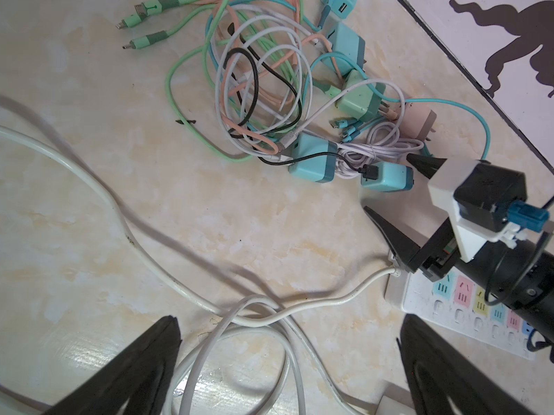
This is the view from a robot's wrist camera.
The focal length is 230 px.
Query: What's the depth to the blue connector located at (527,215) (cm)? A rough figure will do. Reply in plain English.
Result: From the viewpoint of this photo, the blue connector located at (527,215) is 15 centimeters away.
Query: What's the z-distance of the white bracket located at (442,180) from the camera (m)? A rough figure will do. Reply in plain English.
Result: The distance between the lens and the white bracket located at (442,180) is 0.16 meters.
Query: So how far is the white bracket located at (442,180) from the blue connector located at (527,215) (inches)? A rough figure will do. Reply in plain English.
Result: The direct distance between the white bracket located at (442,180) and the blue connector located at (527,215) works out to 2 inches.
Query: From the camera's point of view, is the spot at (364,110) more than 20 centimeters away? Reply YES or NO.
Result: YES.
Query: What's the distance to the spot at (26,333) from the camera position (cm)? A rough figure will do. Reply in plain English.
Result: In this image, the depth of the spot at (26,333) is roughly 19 centimeters.
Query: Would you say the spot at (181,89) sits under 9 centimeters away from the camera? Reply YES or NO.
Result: NO.
